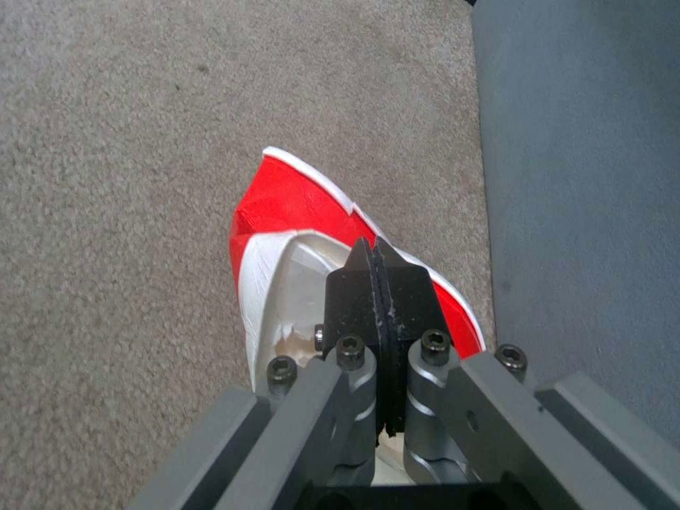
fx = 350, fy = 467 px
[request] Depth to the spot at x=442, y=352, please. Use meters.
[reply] 0.097 m
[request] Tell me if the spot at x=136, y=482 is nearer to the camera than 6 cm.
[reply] Nope
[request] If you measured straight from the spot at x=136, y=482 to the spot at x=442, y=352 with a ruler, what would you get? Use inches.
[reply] 4.9 in
